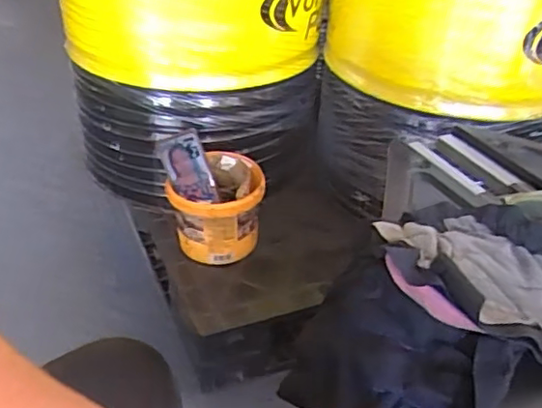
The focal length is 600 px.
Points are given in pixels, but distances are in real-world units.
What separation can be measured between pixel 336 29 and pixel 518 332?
39.40 inches

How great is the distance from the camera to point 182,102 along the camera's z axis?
1.164 metres

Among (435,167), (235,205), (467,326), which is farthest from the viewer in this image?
(235,205)

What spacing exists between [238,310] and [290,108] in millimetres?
457

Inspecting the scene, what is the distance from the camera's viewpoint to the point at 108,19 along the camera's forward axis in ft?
3.694

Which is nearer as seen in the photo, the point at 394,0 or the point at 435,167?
the point at 435,167

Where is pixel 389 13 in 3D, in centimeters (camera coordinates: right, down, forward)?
(22.9, -36.8, 116.0)

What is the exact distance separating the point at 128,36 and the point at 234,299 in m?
0.527

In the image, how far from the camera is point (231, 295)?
113.6 centimetres

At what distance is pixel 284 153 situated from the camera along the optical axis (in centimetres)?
127.8

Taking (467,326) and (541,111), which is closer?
(467,326)

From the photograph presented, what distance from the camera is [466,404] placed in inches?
12.77

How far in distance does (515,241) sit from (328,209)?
2.696 feet

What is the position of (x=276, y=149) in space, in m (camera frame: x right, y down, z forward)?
(0.012, -0.116, 1.274)

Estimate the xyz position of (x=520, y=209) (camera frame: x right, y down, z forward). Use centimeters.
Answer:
(20.3, 0.4, 48.8)

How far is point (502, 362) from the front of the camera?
1.101 ft

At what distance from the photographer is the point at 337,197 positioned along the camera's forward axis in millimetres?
1271

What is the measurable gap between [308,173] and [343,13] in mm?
378

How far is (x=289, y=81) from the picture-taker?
1225 mm

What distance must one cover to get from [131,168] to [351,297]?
3.133 feet

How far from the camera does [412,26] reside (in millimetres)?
1147

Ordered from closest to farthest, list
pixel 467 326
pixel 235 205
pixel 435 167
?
pixel 467 326 < pixel 435 167 < pixel 235 205

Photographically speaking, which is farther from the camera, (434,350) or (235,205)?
(235,205)
